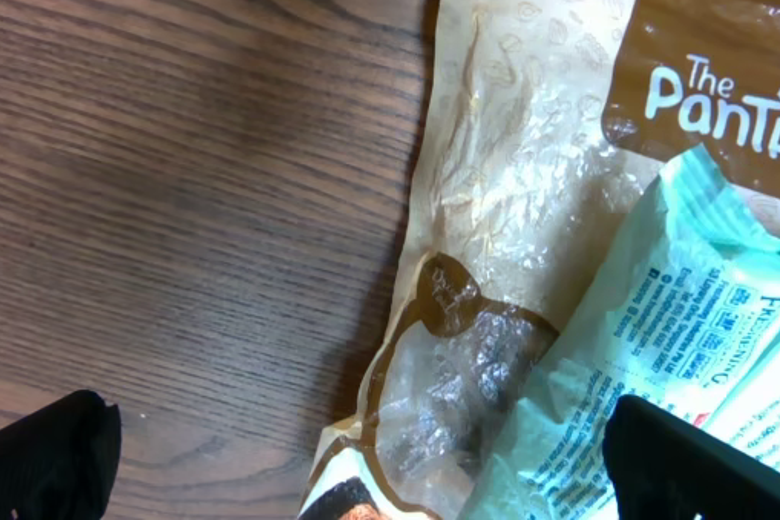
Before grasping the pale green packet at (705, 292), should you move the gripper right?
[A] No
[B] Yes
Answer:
B
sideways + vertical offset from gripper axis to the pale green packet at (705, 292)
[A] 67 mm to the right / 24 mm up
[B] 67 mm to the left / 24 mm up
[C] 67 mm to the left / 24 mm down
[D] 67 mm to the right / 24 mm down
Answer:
A
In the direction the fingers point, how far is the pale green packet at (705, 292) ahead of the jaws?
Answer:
7 mm
